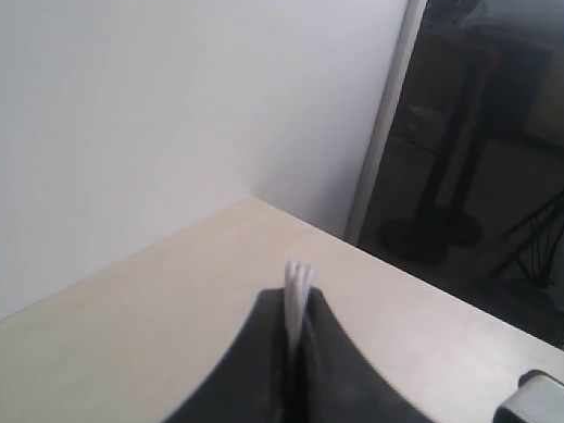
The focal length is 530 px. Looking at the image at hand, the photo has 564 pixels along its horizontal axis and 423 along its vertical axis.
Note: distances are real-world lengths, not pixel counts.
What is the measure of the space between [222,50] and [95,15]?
234 mm

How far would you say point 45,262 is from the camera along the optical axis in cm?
67.0

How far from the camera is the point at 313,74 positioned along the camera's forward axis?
1.03m

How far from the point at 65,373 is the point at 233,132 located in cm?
44.7

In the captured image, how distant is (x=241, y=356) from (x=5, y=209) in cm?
58.3

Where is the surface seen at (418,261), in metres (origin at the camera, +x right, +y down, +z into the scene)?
(0.600, 0.218, 2.362)

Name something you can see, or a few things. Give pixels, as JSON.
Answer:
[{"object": "cable strands", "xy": [296, 275]}]

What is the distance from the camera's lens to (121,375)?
617mm

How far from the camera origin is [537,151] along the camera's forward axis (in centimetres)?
321.7

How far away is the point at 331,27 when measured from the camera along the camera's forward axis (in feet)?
3.34

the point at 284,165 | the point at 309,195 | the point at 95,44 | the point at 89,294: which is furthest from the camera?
the point at 309,195

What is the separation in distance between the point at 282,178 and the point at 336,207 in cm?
37.5

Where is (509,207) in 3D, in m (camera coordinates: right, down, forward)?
(1.233, -0.025, 2.923)

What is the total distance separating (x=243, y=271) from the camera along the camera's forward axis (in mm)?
823

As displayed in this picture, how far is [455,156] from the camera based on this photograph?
261.3cm

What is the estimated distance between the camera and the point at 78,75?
0.59m

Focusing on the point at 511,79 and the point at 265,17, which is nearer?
the point at 265,17

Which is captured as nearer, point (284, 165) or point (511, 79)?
point (284, 165)
